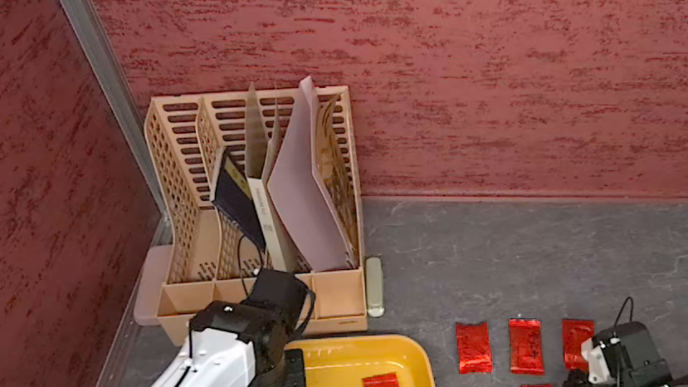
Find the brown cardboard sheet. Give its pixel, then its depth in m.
(255, 124), 1.013 m
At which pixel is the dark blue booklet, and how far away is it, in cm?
(231, 198), 99.9 cm
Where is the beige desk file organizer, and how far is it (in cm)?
(254, 185), 84.1 cm
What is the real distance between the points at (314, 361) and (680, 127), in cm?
79.5
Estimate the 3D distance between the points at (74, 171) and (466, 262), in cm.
67.8
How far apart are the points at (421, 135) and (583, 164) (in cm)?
33.3
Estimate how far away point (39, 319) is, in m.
0.864
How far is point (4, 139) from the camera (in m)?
0.793
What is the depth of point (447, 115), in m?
1.113
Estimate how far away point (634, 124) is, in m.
1.126
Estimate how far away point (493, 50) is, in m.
1.002
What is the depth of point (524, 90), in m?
1.069
